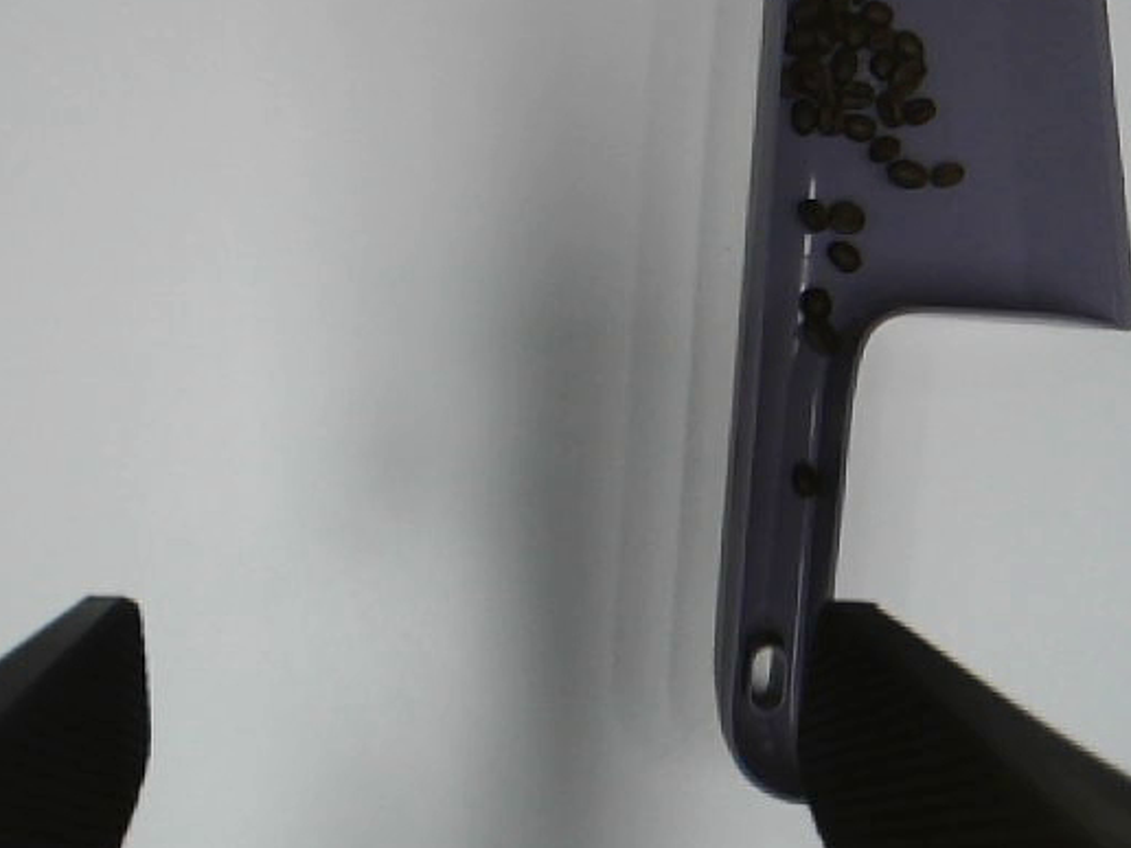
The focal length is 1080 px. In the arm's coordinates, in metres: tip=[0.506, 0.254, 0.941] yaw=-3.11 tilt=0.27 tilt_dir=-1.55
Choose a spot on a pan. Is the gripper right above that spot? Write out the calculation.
Pan: pixel (1022, 158)
Going straight down, the gripper lands at: (465, 432)
Offset right in the picture ≈ 0.167 m
Offset up in the picture ≈ 0.085 m
Picture right, in the arm's axes = (cos(yaw), sin(yaw)) = (cos(-3.11), sin(-3.11)) = (-1.000, -0.032)
Picture up, in the arm's axes = (-sin(yaw), cos(yaw)) = (0.032, -1.000)
Move = offset right × picture right + offset up × picture up = 0.167 × (-1.000, -0.032) + 0.085 × (0.032, -1.000) = (-0.164, -0.090) m
New position = tip + move = (0.506, 0.254) + (-0.164, -0.090) = (0.342, 0.164) m
Distance to move = √((-0.164)² + (-0.090)²) = 0.187 m
Lined up (within 0.02 m)? 0.187 ≥ 0.02, so no
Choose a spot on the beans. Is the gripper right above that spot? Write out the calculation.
Beans: pixel (855, 47)
Going straight down, the gripper lands at: (465, 432)
Offset right in the picture ≈ 0.116 m
Offset up in the picture ≈ 0.117 m
Picture right, in the arm's axes = (cos(yaw), sin(yaw)) = (cos(-3.11), sin(-3.11)) = (-1.000, -0.032)
Picture up, in the arm's axes = (-sin(yaw), cos(yaw)) = (0.032, -1.000)
Move = offset right × picture right + offset up × picture up = 0.116 × (-1.000, -0.032) + 0.117 × (0.032, -1.000) = (-0.112, -0.121) m
New position = tip + move = (0.506, 0.254) + (-0.112, -0.121) = (0.394, 0.133) m
Distance to move = √((-0.112)² + (-0.121)²) = 0.165 m
Lined up (within 0.02 m)? 0.165 ≥ 0.02, so no
